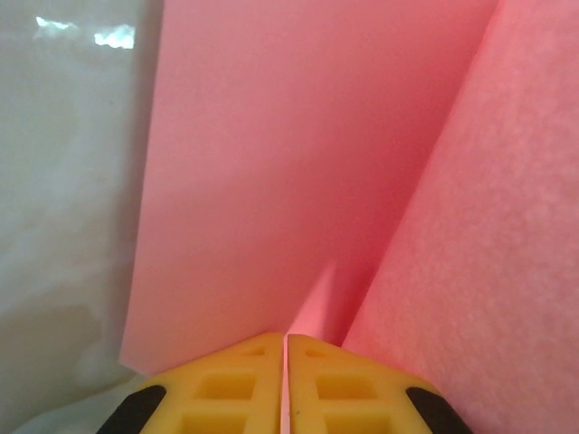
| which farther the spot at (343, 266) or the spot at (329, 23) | spot at (343, 266) |
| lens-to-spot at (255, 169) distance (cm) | 7 |
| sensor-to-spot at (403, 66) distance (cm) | 7 |
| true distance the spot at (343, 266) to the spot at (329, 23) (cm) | 6 |
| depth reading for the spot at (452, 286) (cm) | 7 |
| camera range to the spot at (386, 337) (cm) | 8 |
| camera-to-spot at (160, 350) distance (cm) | 7 |
